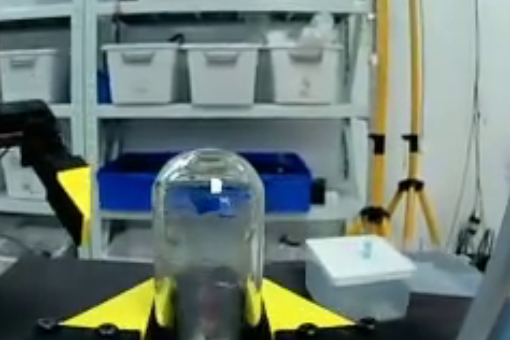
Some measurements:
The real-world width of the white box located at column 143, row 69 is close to 0.254 m.
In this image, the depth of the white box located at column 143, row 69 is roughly 1.736 m.
